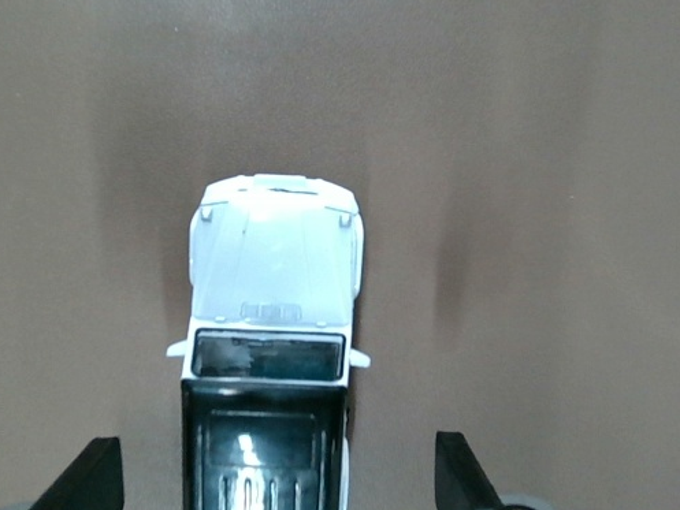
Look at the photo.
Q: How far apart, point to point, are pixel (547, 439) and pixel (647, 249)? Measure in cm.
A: ~7.5 cm
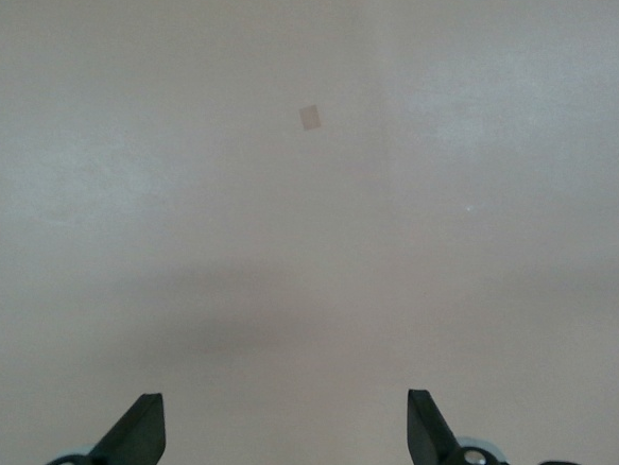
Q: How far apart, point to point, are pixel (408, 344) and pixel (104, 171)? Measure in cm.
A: ~49.2 cm
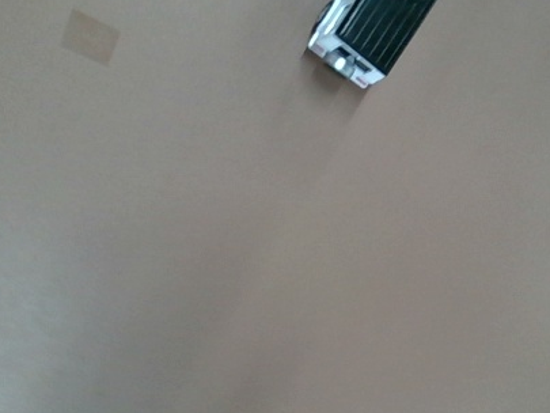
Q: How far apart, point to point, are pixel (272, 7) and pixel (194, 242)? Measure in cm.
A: ~16.7 cm
